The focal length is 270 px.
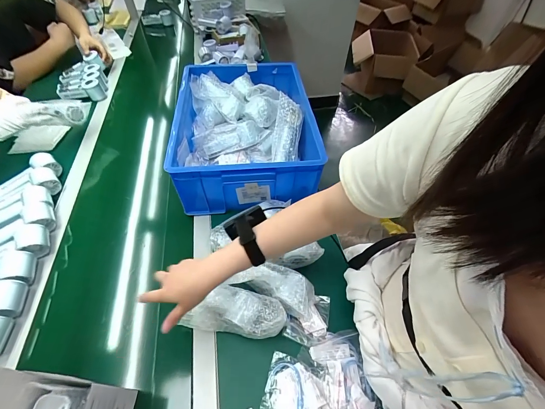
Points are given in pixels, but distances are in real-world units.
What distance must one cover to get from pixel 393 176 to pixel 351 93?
89.92 inches

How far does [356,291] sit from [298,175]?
276mm

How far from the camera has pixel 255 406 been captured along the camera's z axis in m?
0.44

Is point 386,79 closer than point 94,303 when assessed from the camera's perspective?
No

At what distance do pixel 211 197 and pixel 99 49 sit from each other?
0.88 metres

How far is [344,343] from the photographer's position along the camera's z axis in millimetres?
485

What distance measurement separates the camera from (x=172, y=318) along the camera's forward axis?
408mm

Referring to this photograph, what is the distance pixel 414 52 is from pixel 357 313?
2.43m

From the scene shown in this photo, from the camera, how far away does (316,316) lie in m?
0.52

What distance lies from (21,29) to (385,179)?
1.49 meters

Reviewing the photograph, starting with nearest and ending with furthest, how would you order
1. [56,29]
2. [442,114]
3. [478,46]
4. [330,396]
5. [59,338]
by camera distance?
1. [442,114]
2. [330,396]
3. [59,338]
4. [56,29]
5. [478,46]

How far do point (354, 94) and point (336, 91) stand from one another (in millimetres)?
192

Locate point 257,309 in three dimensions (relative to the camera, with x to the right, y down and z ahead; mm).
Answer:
(-27, 185, 473)

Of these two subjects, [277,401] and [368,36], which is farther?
[368,36]

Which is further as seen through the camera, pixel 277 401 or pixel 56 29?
pixel 56 29

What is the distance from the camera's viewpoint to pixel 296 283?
50.0cm

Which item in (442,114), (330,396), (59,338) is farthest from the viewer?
(59,338)

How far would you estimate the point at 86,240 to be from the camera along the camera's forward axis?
3.196 ft

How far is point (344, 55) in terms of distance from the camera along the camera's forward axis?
2069mm

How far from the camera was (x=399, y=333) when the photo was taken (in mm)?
376

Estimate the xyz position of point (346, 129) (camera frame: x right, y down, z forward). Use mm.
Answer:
(576, -588, 2097)

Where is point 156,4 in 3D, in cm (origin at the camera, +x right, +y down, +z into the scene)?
(-78.4, -135.5, 181.8)

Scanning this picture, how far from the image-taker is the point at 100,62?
1.04m
